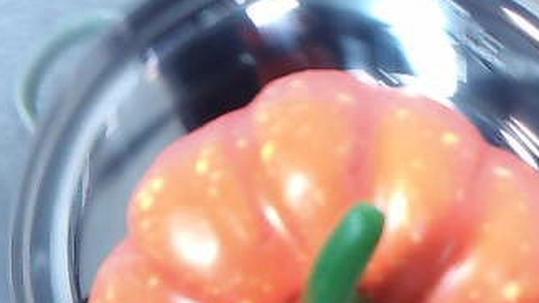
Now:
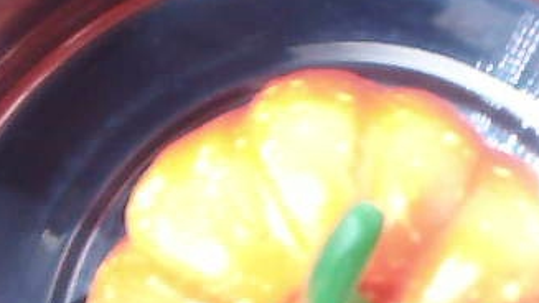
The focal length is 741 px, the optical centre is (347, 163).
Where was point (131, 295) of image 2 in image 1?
moved
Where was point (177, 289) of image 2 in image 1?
moved
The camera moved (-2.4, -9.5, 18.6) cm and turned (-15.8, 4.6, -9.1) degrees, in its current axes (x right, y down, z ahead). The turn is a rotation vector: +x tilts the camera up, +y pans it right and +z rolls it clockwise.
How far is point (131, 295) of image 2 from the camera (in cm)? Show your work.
Match in image 1: it moved, so can't triangulate
Depth ≈ 10.6 cm
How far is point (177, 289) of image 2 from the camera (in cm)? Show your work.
Match in image 1: it moved, so can't triangulate
Depth ≈ 10.5 cm
